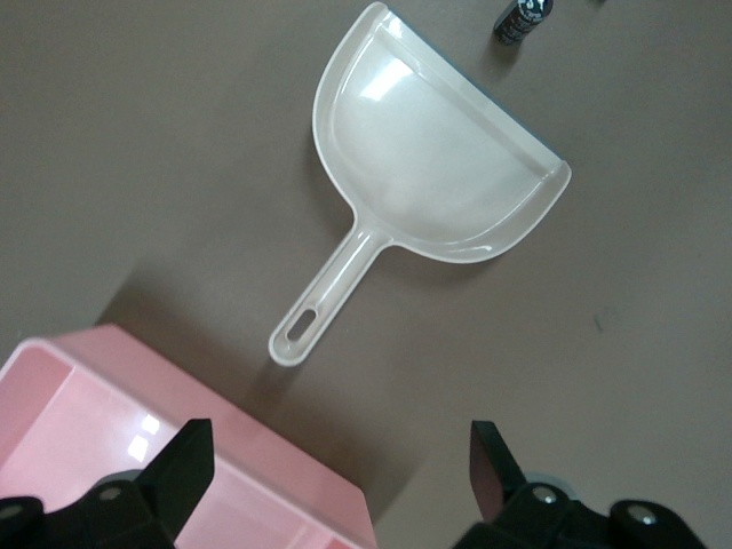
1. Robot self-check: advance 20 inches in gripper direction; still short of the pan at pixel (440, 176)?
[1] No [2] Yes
1
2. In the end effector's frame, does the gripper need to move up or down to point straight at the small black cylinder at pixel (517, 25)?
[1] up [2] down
1
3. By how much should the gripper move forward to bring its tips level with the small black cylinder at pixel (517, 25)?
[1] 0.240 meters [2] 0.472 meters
1
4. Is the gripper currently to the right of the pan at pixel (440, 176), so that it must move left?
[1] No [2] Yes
1
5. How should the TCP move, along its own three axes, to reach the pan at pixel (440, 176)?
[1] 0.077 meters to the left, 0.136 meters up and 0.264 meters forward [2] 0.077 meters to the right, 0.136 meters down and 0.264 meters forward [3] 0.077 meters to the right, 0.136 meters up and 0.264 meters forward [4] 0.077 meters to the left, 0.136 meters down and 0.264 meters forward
3
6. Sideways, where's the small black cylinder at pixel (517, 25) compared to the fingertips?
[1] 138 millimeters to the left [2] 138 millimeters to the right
2
